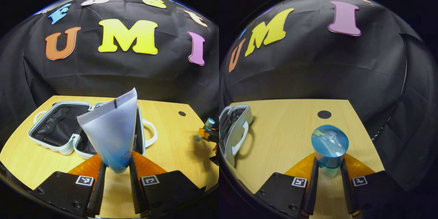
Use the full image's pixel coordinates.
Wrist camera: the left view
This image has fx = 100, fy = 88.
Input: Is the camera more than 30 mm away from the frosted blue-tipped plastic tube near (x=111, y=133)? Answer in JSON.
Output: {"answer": true}
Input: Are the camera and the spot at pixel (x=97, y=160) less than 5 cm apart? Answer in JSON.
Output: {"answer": false}
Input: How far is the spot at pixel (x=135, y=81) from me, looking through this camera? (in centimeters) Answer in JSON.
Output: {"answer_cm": 53.9}
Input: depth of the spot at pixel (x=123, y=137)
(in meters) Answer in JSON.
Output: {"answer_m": 0.074}
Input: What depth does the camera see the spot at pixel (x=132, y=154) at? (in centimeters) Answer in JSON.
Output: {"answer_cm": 12.2}
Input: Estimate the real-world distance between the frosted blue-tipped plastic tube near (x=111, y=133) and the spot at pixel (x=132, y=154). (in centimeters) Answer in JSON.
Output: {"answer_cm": 8.3}
